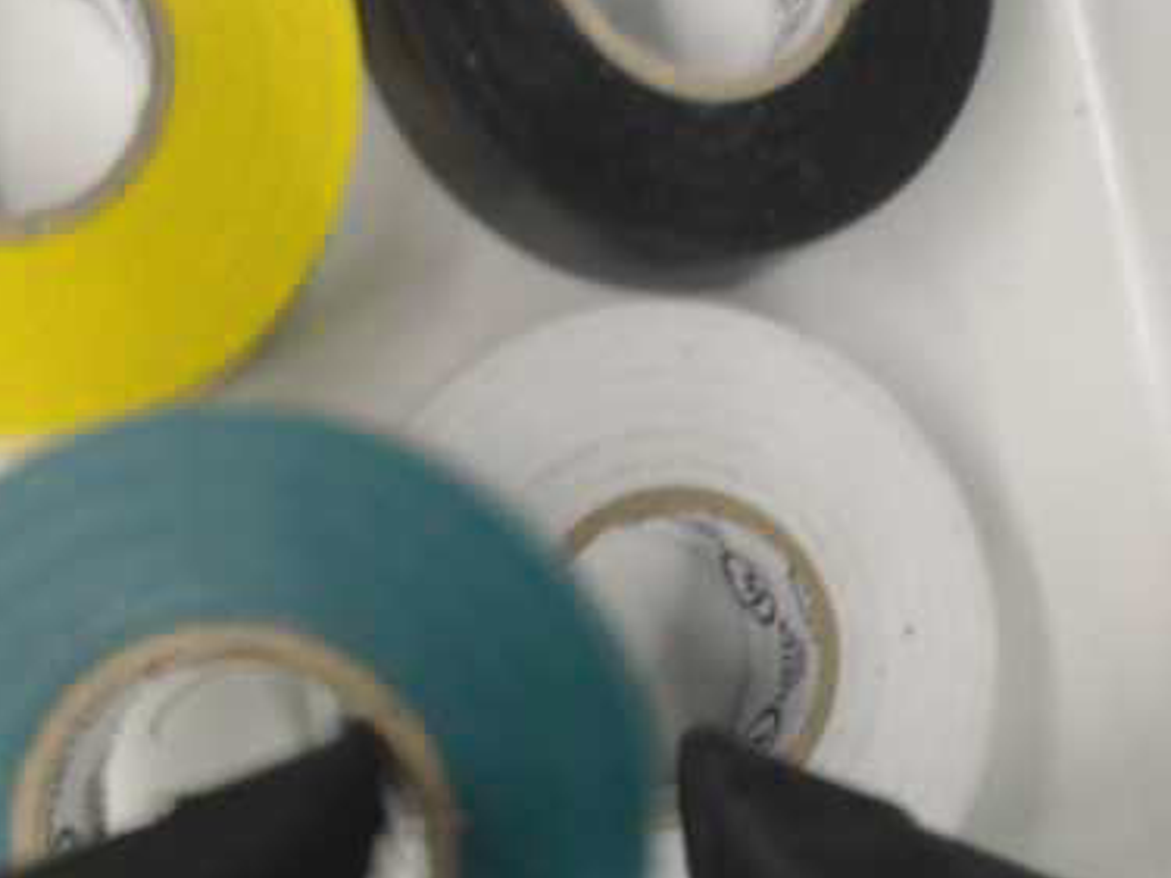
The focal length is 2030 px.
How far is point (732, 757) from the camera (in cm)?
14.3
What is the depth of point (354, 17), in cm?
21.8
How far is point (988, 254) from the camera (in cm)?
24.9
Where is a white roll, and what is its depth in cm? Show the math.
Position in the image: (766, 529)
Opposite edges: (587, 315), (957, 826)
Size in pixels = sqrt((957 - 587)^2 + (826 - 315)^2) = 631 px
Physical size ≈ 7.0 cm
Distance from the camera = focal length * physical size / size in pixels = 2030 * 7.0 / 631 = 22.5 cm
